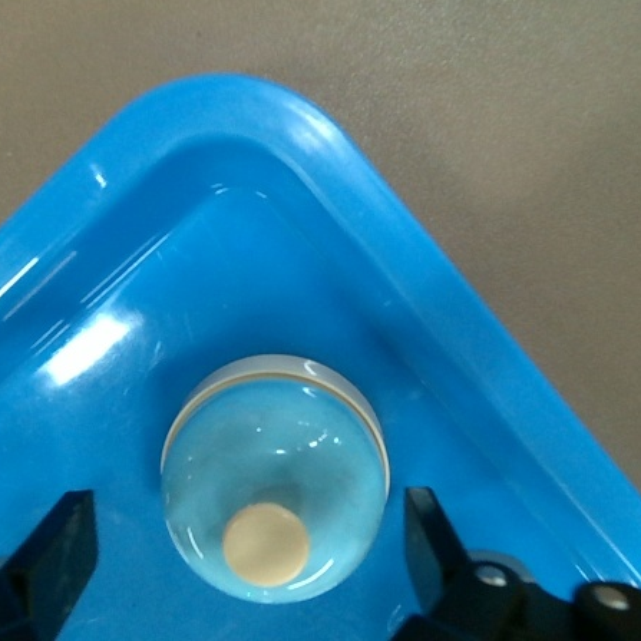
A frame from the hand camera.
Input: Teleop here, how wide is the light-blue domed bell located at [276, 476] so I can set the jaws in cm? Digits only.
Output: 5.8
